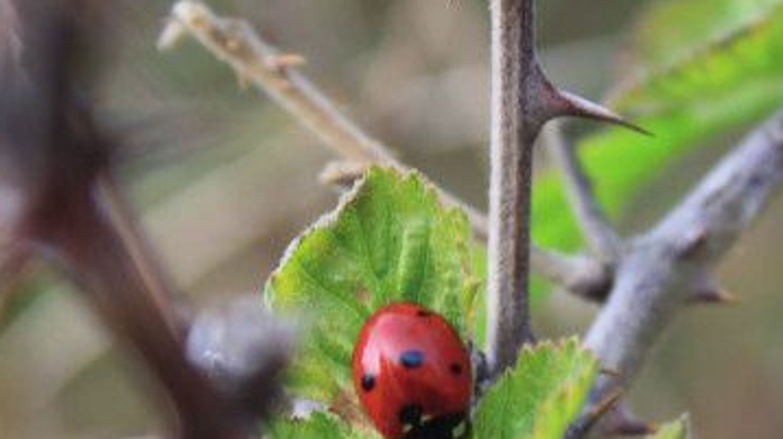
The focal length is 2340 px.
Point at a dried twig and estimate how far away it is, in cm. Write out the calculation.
Location: (340, 125)
Opposite edges: (173, 12), (602, 295)
Apparent size = √((602 - 173)² + (295 - 12)²) = 514 px
True size ≈ 2.8 cm
Distance = focal length × true size / apparent size = 2340 × 2.8 / 514 = 12.7 cm
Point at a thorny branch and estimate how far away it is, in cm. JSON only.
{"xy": [735, 208], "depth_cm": 12.9}
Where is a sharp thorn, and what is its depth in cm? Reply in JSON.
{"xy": [574, 108], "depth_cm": 10.2}
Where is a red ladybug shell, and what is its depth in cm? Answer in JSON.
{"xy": [414, 376], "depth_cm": 9.5}
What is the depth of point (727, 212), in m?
0.128
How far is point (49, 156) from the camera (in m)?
0.070
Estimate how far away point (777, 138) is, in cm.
13.5
